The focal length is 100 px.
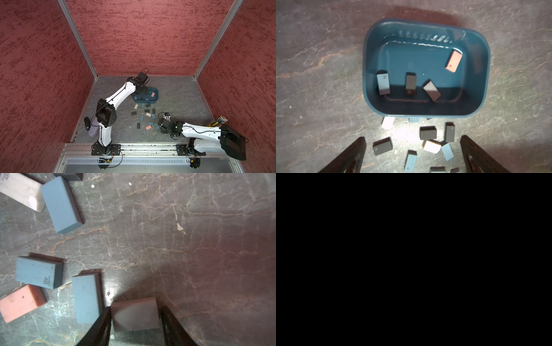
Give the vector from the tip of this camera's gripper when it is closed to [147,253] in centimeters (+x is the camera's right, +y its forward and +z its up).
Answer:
(1.0, 0.1, 5.5)

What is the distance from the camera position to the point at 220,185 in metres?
0.087

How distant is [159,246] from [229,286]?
0.073 m

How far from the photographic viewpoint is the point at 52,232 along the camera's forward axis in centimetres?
10.6

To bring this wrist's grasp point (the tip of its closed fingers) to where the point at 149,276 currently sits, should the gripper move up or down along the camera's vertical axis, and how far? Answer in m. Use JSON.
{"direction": "up", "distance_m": 0.033}

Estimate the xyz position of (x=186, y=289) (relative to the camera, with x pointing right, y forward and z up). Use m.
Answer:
(0.049, 0.094, -0.029)

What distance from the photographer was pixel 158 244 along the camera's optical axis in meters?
0.095

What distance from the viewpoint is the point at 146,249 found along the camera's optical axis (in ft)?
0.316

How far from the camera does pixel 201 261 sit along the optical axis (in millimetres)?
92

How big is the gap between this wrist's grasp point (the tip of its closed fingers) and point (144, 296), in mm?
17

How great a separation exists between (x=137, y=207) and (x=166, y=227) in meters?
0.033

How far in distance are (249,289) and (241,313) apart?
2.2 cm

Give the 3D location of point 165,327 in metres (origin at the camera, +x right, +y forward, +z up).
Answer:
(0.026, 0.083, -0.055)

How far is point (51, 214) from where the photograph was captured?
0.095 meters

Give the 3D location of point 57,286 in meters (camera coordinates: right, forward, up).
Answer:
(-0.083, 0.102, -0.028)

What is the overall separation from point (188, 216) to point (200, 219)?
0.011 metres

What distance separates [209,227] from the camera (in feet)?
0.294

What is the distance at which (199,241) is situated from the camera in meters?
0.091

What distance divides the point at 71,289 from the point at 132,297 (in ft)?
0.223

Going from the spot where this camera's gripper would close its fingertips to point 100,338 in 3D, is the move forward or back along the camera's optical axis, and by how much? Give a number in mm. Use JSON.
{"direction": "back", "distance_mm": 25}

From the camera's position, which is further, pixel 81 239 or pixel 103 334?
pixel 81 239

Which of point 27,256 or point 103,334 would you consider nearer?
point 103,334

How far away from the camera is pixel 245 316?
90 mm
